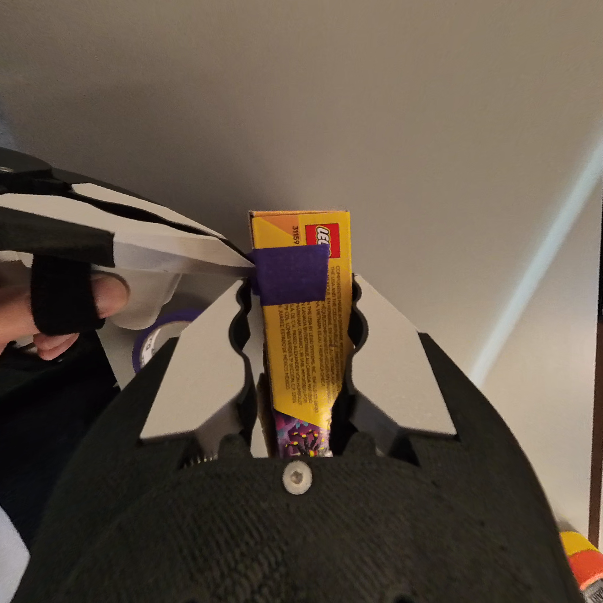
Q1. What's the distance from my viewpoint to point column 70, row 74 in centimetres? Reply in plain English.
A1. Roughly 21.3 cm.

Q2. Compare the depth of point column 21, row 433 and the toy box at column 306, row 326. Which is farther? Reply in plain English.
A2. That would be point column 21, row 433.

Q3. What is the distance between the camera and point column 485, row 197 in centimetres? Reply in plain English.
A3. About 27.6 cm from the camera.

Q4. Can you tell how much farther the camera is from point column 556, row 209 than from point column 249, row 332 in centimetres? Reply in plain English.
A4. Point column 556, row 209 is farther by 17.0 cm.

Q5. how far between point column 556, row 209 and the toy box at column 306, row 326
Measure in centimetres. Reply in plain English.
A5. Roughly 35.3 cm.

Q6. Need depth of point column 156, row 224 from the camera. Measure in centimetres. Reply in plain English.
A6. The camera is 11.8 cm from point column 156, row 224.

